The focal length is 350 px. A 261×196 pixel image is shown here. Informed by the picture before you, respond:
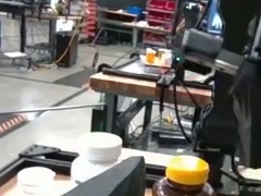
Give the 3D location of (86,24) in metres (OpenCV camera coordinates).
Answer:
(-0.611, -1.088, 5.577)

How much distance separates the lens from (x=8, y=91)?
4.32m

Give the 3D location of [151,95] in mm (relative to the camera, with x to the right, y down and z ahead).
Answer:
(107, -13, 1699)

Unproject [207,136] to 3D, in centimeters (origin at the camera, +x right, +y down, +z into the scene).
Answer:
(14.4, 7.3, 64.9)

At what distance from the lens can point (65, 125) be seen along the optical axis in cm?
340.3

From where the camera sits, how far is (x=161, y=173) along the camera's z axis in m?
0.74

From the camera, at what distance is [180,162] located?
382 millimetres

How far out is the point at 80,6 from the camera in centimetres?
553.2

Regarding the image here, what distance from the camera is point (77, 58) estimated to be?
5774mm

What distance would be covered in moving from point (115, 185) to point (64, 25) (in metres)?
5.76

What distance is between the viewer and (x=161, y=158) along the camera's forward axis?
833mm

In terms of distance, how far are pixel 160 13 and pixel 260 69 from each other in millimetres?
4942

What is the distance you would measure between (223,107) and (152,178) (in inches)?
8.26

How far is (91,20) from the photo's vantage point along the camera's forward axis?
554.0 cm

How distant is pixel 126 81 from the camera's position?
173.6cm
